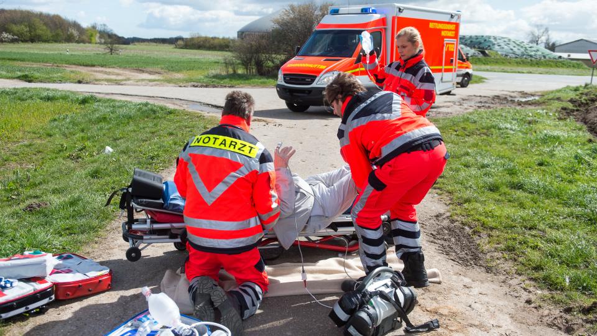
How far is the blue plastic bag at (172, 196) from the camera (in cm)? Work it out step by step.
Edge pixels: (173, 181), (173, 211)
Physical span ≈ 28.4 cm
Span in pixels = 211 − 181 = 30 px
Focal length ≈ 500 px
Distance = focal length × physical span ÷ span in pixels = 500 × 28.4 ÷ 30 = 473.3 cm
